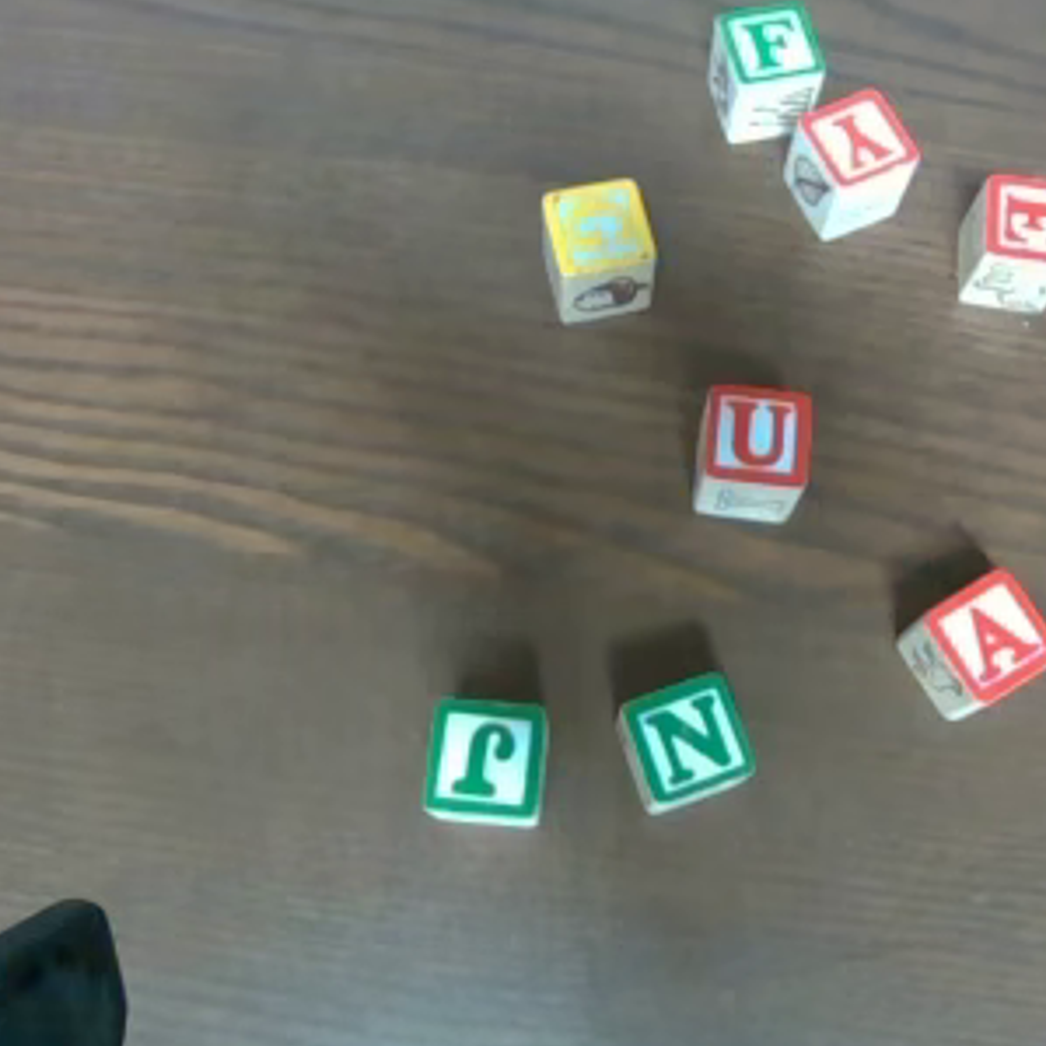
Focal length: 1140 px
**If a reach ended at the yellow-faced cube at (596, 215) instead of the red-faced cube at (977, 648), which way must the arm go to fix it, left or right?**
Right

**Suppose the planner mirrors the frame horizontally. Which side, left or right, holds the red-faced cube at (977, 648)?**
Left

